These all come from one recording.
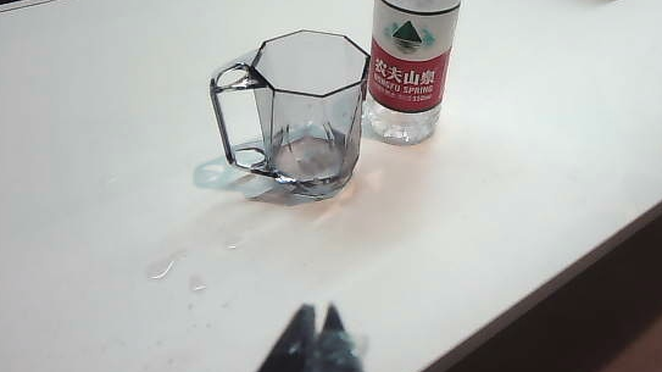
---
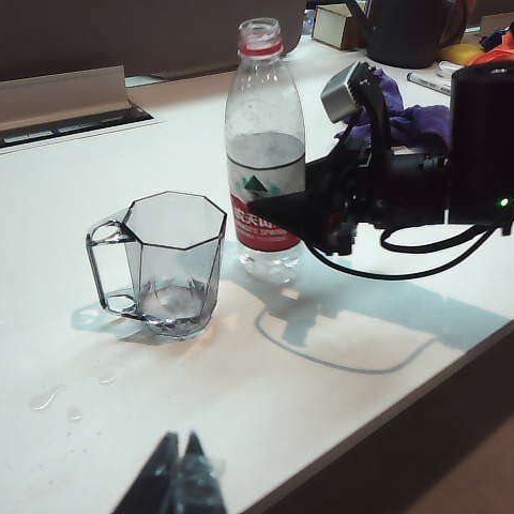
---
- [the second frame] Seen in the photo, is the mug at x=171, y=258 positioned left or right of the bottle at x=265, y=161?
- Left.
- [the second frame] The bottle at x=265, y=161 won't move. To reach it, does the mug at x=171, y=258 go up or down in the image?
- Up.
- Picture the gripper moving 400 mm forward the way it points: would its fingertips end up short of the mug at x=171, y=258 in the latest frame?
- No.
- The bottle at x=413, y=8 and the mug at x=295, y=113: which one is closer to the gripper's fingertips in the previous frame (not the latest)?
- The mug.
